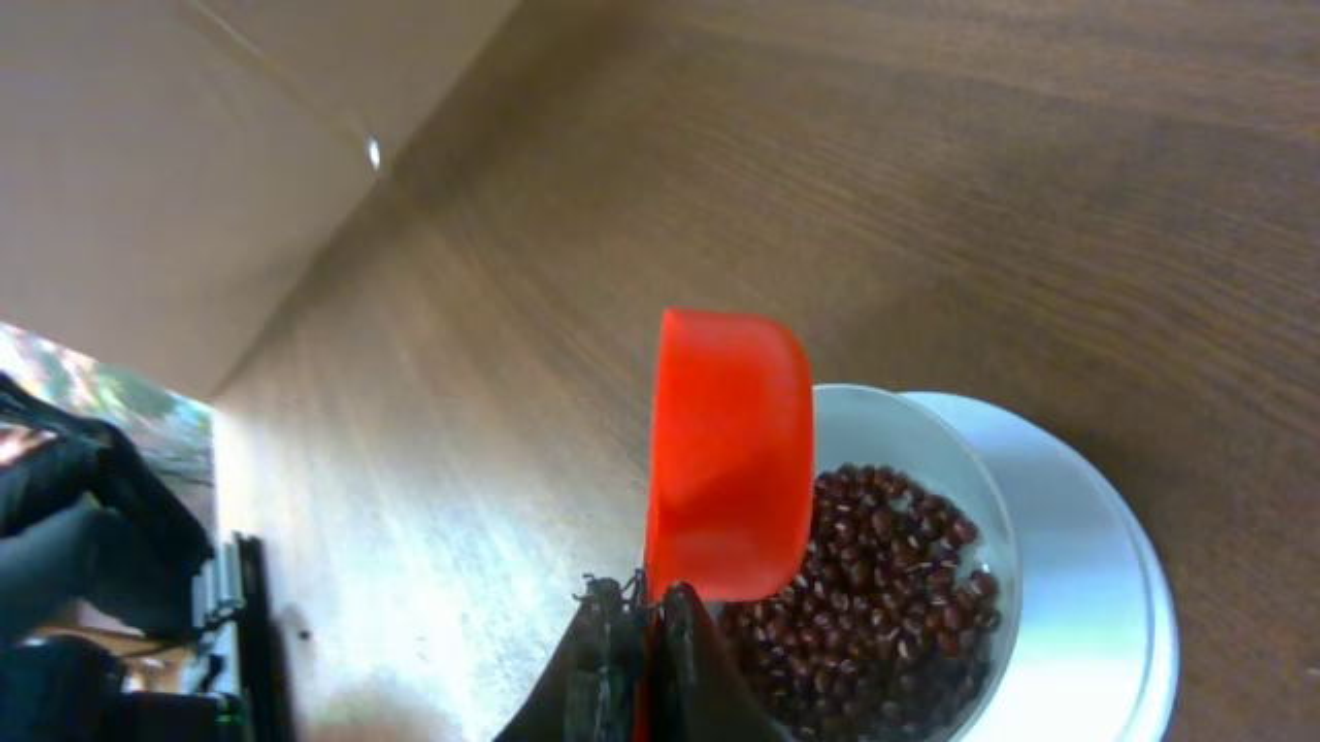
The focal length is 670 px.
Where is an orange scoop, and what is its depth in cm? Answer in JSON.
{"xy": [731, 440], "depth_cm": 11.1}
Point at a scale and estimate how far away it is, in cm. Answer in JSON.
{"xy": [1087, 689], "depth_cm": 18.5}
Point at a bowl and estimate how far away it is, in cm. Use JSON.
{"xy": [877, 429], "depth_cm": 22.3}
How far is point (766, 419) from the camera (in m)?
0.11
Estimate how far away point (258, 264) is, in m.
0.83
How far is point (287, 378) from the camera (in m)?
0.74
